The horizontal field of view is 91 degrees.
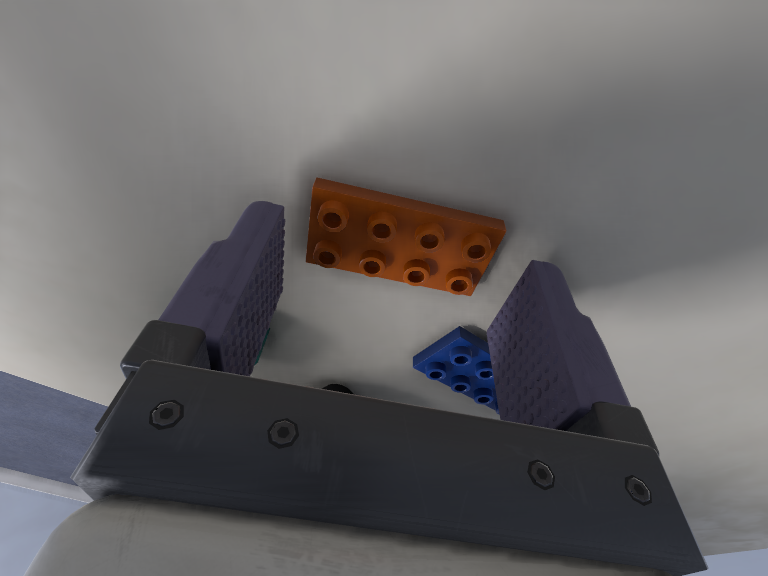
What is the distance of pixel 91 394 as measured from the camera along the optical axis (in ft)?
0.771

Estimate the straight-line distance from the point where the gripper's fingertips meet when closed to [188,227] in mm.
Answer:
79

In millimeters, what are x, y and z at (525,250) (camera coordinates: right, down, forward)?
(51, -13, 136)

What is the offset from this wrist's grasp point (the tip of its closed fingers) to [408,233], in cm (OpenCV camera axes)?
(0.3, -1.4, -0.5)

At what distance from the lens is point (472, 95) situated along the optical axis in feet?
0.334

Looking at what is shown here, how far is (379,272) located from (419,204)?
0.027 m

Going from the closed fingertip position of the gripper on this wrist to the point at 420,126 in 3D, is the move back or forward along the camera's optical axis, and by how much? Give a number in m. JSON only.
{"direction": "back", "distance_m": 0.023}

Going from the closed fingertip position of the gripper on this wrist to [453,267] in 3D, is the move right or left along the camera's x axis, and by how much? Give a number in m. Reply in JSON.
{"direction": "right", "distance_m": 0.020}

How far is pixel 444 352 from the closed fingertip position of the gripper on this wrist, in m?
0.056

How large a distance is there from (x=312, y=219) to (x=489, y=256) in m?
0.061

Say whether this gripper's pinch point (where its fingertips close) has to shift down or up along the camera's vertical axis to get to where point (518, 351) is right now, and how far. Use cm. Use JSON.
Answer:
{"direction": "down", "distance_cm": 2.4}

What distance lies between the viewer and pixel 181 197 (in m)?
0.131

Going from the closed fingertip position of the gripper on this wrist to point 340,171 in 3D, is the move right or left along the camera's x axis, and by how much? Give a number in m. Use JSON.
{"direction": "left", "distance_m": 0.019}

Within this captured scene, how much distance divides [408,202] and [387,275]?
0.098 feet

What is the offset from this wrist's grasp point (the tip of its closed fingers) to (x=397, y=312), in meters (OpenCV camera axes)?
(0.001, 0.015, 0.032)

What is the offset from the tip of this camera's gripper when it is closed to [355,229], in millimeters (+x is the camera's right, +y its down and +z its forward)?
(-14, -15, -4)

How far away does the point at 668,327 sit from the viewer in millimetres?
159

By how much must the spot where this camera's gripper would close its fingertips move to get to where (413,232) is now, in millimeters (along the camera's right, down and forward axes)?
(5, -14, -5)

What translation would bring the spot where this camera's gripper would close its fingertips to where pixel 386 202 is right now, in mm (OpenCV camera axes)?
(-4, -23, -11)

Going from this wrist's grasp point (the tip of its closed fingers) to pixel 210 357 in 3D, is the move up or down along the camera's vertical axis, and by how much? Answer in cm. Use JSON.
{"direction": "down", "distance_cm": 1.9}
